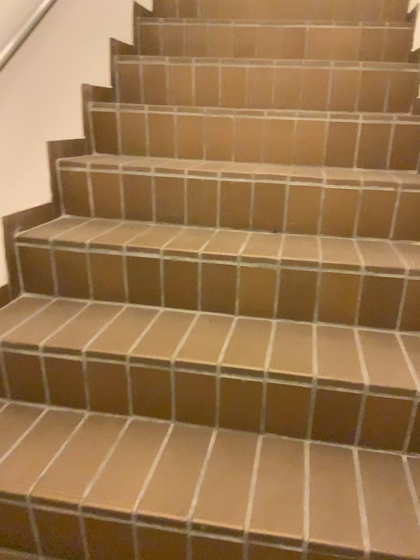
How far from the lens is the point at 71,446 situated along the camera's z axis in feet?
3.78

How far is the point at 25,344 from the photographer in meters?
1.25

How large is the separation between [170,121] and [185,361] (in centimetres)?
99

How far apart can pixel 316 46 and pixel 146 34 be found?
0.76 m

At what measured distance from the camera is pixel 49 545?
1.07m

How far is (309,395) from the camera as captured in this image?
1141 millimetres

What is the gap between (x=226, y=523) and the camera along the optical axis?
3.16 ft

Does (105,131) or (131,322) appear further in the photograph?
(105,131)

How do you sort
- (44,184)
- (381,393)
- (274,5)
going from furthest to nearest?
(274,5) → (44,184) → (381,393)

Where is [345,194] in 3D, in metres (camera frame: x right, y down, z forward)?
(0.40, -0.25, 1.54)

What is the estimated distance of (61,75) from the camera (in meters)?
1.69

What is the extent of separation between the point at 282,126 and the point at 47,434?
1.22 m

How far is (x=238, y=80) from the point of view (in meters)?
2.02

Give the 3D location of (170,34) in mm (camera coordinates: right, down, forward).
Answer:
(-176, -1100, 2326)

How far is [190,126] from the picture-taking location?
1.83m

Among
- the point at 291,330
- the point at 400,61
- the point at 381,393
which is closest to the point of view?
the point at 381,393

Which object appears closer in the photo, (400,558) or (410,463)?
(400,558)

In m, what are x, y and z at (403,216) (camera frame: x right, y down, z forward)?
(0.57, -0.19, 1.53)

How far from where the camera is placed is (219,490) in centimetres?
104

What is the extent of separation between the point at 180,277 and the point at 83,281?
28 cm

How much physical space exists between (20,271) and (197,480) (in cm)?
80

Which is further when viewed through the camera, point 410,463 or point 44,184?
point 44,184

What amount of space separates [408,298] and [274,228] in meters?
0.47
